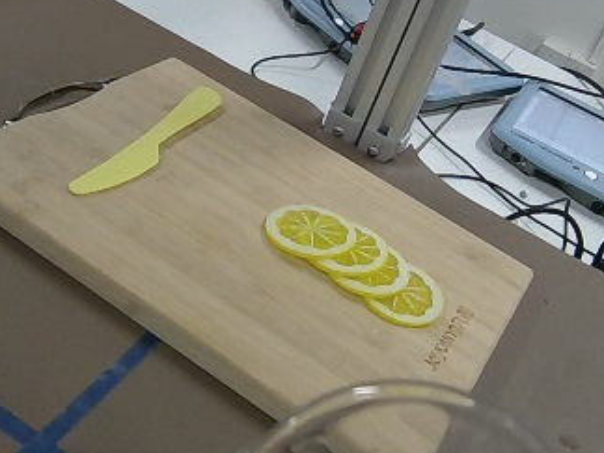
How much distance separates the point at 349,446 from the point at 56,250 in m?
0.193

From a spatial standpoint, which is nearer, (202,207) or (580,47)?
(202,207)

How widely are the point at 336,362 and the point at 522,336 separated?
0.535 ft

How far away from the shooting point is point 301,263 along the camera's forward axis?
1.757 ft

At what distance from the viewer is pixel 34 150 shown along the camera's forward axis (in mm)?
540

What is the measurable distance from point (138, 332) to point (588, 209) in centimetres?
63.7

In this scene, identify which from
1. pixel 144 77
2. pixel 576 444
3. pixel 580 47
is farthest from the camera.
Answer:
pixel 580 47

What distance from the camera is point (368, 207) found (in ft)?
2.000

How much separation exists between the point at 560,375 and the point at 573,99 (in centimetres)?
65.7

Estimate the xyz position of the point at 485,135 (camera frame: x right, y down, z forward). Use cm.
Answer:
(22.2, -11.0, 103.1)

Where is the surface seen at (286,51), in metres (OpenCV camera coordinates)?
(-0.019, -0.214, 1.041)

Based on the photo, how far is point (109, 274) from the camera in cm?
47.8

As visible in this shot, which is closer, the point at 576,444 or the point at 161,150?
the point at 576,444

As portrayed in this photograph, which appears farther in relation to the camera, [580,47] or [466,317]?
[580,47]

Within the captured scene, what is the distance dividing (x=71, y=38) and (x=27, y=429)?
38.5cm

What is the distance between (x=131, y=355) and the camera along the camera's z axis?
1.518ft

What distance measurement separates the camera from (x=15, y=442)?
402 millimetres

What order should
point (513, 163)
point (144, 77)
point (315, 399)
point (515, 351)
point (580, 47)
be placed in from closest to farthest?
point (315, 399) → point (515, 351) → point (144, 77) → point (513, 163) → point (580, 47)

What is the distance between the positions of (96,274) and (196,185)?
110 mm

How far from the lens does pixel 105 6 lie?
759 millimetres

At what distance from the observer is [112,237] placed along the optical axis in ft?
1.648

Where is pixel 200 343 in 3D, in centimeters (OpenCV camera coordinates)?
(-5.4, 6.2, 46.4)

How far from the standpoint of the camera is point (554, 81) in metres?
1.219
